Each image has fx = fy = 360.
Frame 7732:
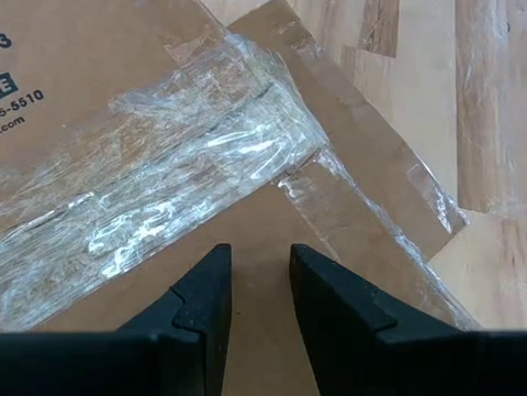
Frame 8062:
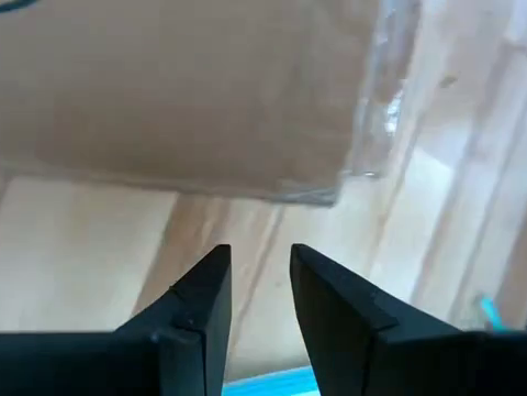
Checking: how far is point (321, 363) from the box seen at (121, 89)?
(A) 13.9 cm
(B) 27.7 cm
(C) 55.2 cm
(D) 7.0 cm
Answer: A
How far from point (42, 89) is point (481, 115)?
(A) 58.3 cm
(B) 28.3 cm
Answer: B
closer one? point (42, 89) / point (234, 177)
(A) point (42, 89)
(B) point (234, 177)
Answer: A
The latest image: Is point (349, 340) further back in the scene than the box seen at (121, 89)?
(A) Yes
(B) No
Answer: B
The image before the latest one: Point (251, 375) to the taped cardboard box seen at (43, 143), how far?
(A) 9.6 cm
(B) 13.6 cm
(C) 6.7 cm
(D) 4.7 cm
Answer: A
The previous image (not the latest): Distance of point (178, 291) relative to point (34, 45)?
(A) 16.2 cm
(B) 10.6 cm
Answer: B
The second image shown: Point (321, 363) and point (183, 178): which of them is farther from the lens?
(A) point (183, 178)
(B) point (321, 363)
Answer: A
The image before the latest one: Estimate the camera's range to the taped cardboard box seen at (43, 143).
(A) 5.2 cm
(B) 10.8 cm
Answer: B
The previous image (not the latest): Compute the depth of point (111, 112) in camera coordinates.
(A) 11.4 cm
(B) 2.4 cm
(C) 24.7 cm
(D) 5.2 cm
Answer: A
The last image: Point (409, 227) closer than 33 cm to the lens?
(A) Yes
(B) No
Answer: A
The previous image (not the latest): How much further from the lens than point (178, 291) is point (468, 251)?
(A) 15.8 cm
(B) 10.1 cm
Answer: A
